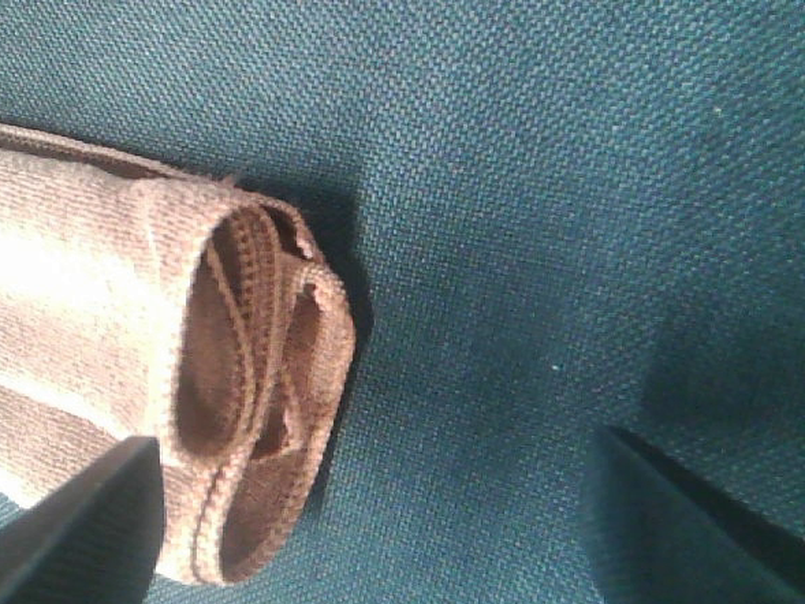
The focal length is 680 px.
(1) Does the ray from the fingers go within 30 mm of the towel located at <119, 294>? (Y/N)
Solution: N
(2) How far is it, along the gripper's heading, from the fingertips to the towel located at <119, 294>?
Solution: 24 mm
